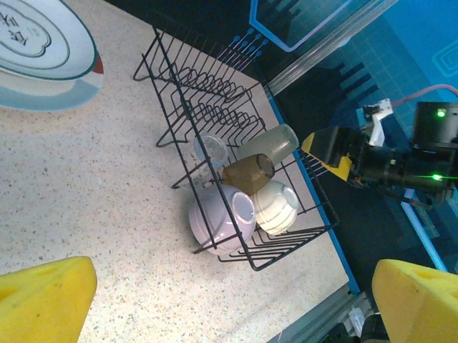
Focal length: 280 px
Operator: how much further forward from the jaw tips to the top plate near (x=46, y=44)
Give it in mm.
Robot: ~354 millimetres.
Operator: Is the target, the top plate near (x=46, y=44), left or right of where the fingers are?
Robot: Left.
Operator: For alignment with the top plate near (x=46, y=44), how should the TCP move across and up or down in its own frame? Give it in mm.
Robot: Left by 264 millimetres and up by 55 millimetres.
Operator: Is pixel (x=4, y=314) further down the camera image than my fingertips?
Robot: Yes.
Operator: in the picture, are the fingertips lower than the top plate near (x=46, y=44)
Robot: Yes.
